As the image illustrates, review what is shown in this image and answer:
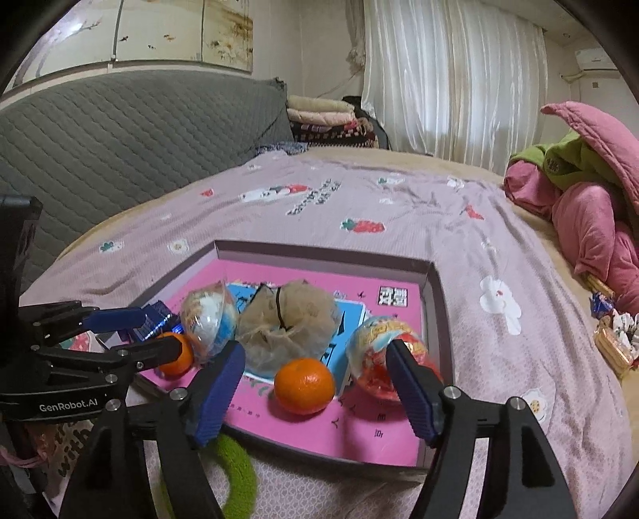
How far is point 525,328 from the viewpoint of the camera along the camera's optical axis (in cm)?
19.9

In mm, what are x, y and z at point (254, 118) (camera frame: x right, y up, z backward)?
(-375, 957, -1199)

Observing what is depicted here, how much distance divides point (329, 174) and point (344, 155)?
53.8cm

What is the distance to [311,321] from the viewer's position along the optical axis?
17.5 centimetres

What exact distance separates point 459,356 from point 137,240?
56.9cm

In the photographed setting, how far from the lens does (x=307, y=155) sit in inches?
47.16

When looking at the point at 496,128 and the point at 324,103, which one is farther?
the point at 496,128

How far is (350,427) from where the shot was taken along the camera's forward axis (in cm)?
13.8

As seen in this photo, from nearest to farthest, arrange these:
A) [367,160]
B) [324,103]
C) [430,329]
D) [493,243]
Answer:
[430,329], [493,243], [367,160], [324,103]

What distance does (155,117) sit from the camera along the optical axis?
24.46 inches

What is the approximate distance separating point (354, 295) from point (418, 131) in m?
2.61

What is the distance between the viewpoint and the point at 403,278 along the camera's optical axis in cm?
27.6

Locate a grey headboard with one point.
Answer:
(119,131)

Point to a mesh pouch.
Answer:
(288, 319)

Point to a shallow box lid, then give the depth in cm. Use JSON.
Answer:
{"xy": [433, 287], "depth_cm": 24.1}

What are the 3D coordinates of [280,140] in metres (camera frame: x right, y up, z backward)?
(-0.256, 0.970, -1.507)

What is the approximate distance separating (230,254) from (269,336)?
201 mm

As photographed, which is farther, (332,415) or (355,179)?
(355,179)

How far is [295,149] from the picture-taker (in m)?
1.32

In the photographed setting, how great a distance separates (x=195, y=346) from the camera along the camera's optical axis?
0.17 meters
